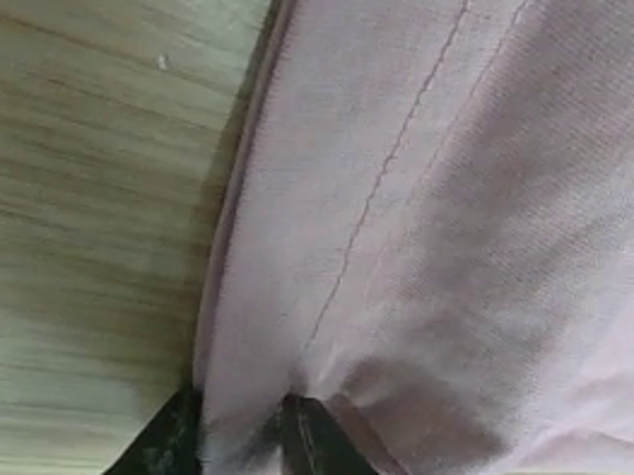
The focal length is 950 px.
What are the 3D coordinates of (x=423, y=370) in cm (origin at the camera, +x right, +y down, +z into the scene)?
(1.8, 2.3, 16.1)

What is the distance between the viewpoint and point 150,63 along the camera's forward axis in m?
0.104

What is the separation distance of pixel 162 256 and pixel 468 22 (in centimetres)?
4.9

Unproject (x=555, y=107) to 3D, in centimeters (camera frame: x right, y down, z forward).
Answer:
(3.3, -1.8, 13.4)

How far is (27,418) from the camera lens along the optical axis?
5.32 inches

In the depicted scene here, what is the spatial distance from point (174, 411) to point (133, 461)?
0.022 meters

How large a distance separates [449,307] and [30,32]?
0.084 metres

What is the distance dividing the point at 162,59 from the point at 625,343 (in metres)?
0.112

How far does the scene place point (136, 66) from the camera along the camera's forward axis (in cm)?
10.3

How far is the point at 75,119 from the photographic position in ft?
0.343

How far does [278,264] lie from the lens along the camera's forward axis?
13.3 cm

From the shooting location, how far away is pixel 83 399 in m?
0.137

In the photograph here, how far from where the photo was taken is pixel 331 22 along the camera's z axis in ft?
0.360

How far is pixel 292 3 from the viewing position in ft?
0.345

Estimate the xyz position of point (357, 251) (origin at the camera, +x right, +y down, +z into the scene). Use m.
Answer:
(0.006, 0.002, 0.140)

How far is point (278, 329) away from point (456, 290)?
30 millimetres

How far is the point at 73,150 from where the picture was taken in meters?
0.107
